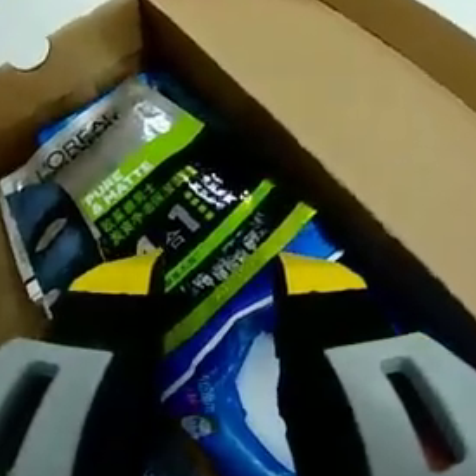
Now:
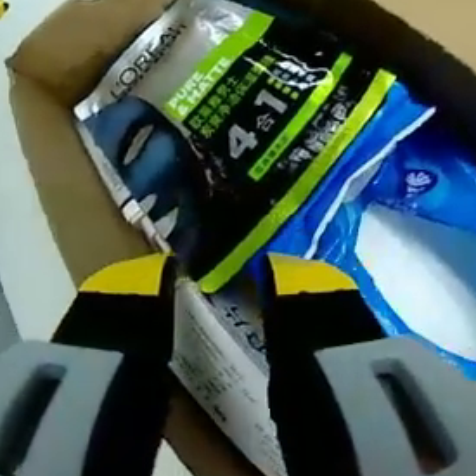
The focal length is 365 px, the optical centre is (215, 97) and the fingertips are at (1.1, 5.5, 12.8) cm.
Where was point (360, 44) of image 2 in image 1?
[286, 172]
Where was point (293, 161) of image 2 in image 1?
[195, 287]
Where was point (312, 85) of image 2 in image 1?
[229, 207]
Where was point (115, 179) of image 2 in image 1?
[25, 260]
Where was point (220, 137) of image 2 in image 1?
[128, 246]
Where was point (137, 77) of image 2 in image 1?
[64, 161]
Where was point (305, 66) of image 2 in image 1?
[225, 186]
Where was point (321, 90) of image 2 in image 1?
[236, 215]
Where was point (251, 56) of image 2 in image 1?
[174, 164]
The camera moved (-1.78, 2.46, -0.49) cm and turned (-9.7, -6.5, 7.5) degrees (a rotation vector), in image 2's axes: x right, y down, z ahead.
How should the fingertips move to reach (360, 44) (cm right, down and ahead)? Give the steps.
Match in image 1: (286, 172)
Lens distortion: too large to triangulate
Depth by eye ≈ 15.1 cm
Right of the camera ≈ 6.4 cm
Down from the camera ≈ -2.4 cm
Offset = (right, down, depth) − fingertips = (6.4, -2.4, 15.1) − (1.1, 5.5, 12.8) = (5.3, -7.9, 2.3) cm
Between the fingers? no
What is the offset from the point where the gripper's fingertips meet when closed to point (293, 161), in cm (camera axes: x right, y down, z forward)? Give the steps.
Match in image 1: (195, 287)
Lens distortion: too large to triangulate
Depth by eye ≈ 14.2 cm
Right of the camera = (x − centre x) × depth / focal length = (293 − 215) × 14.2 / 365 = 3.0 cm
Down from the camera = (y − centre y) × depth / focal length = (161 − 97) × 14.2 / 365 = 2.5 cm
Offset = (right, down, depth) − fingertips = (3.0, 2.5, 14.2) − (1.1, 5.5, 12.8) = (1.9, -3.0, 1.4) cm
Between the fingers? no
